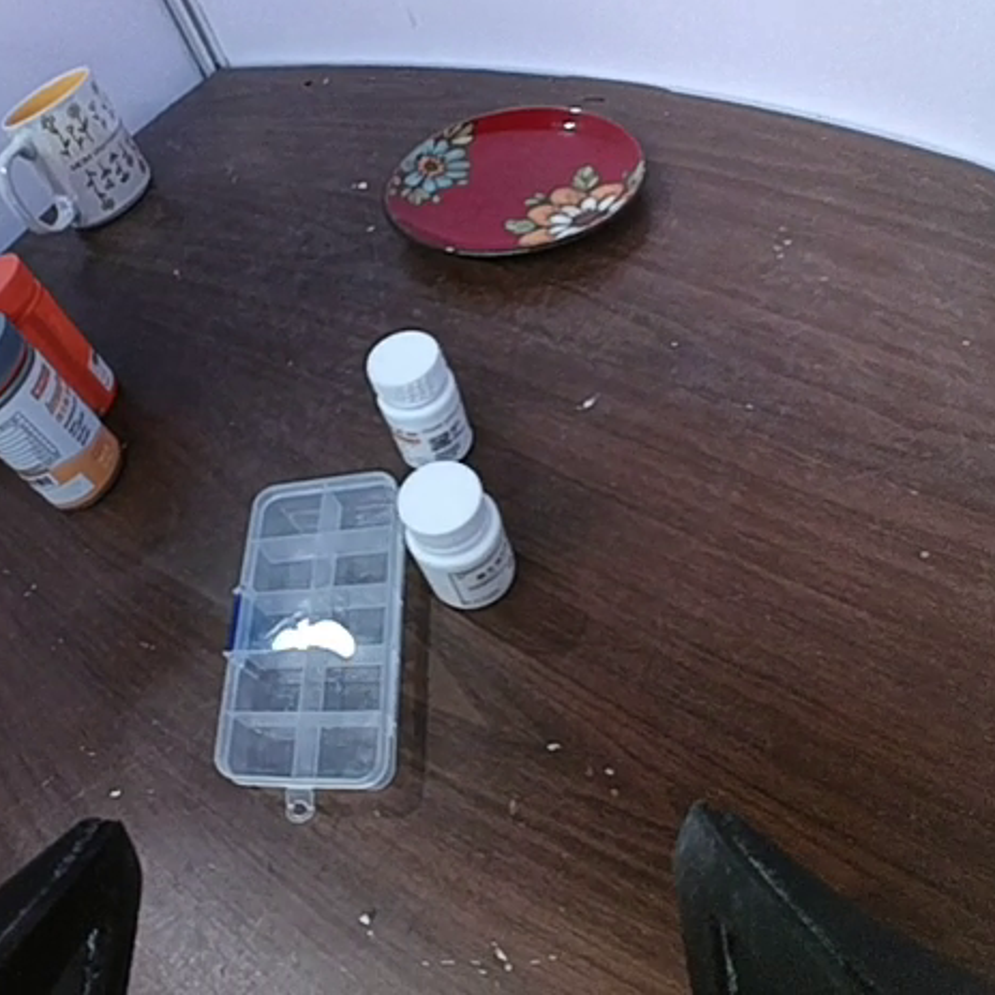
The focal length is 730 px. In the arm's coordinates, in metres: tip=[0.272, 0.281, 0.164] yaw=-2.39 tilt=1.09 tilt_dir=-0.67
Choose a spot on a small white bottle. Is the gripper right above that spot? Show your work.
Small white bottle: pixel (453, 524)
Where the gripper would land: (539, 910)
Offset right in the image ≈ -0.009 m
Offset up in the image ≈ 0.116 m
Image right, in the arm's axes = (cos(yaw), sin(yaw)) = (cos(-2.39), sin(-2.39)) = (-0.731, -0.683)
Image up, in the arm's axes = (-sin(yaw), cos(yaw)) = (0.683, -0.731)
Move = offset right × image right + offset up × image up = -0.009 × (-0.731, -0.683) + 0.116 × (0.683, -0.731) = (0.086, -0.079) m
Target = tip + move = (0.272, 0.281) + (0.086, -0.079) = (0.358, 0.202) m
Distance to move = √(0.086² + (-0.079)²) = 0.117 m
Lined up (within 0.02 m)? 0.117 ≥ 0.02, so no
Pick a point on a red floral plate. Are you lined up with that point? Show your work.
Red floral plate: pixel (509, 181)
Where the gripper would land: (539, 910)
Offset right in the image ≈ 0.035 m, after correcting for the viewing angle (in raw pixels, the point is left of the landing spot)
Offset up in the image ≈ 0.382 m
Image right, in the arm's axes = (cos(yaw), sin(yaw)) = (cos(-2.39), sin(-2.39)) = (-0.731, -0.683)
Image up, in the arm's axes = (-sin(yaw), cos(yaw)) = (0.683, -0.731)
Move = offset right × image right + offset up × image up = 0.035 × (-0.731, -0.683) + 0.382 × (0.683, -0.731) = (0.235, -0.303) m
Target = tip + move = (0.272, 0.281) + (0.235, -0.303) = (0.507, -0.022) m
Distance to move = √(0.235² + (-0.303)²) = 0.383 m
Lined up (within 0.02 m)? 0.383 ≥ 0.02, so no
